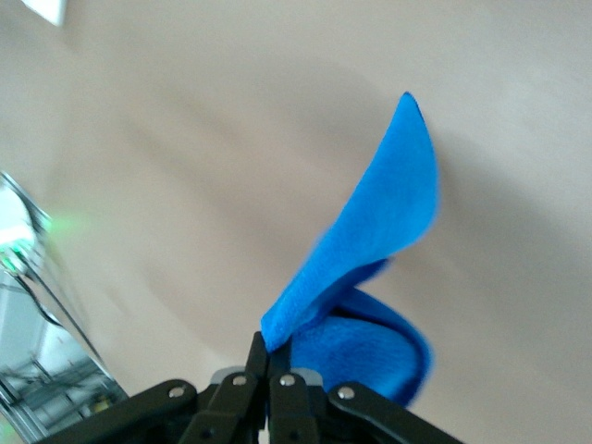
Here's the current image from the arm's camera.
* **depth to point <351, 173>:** 0.48 metres
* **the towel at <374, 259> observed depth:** 0.21 metres
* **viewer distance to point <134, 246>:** 0.71 metres
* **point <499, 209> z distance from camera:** 0.41 metres
